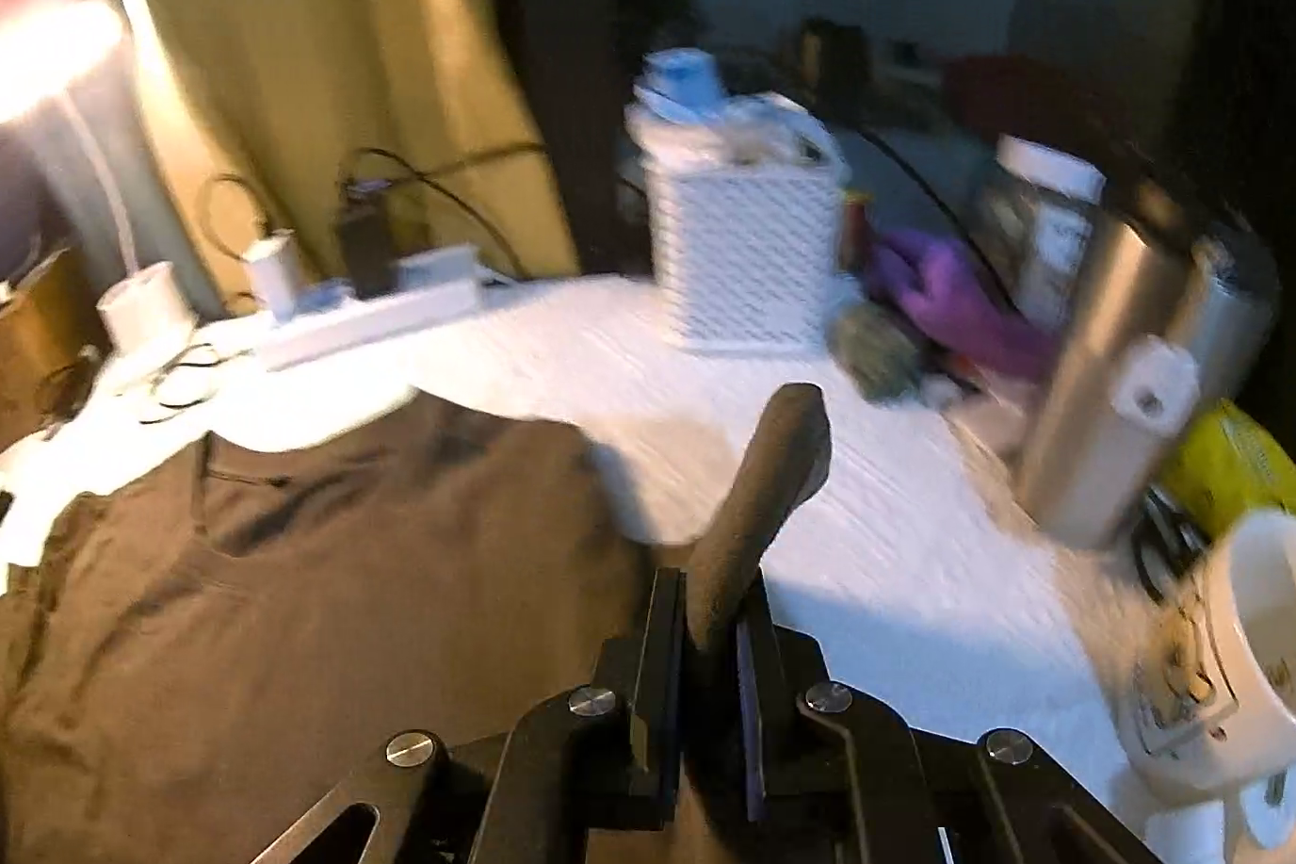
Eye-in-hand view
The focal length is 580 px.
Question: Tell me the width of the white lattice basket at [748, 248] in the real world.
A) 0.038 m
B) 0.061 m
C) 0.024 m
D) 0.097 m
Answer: D)

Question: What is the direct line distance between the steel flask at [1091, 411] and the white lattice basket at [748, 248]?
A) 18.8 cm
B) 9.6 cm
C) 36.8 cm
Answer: A)

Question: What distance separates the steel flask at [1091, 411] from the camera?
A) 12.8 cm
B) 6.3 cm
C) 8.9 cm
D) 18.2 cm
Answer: D)

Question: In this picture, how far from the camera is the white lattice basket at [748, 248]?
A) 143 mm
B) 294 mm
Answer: B)

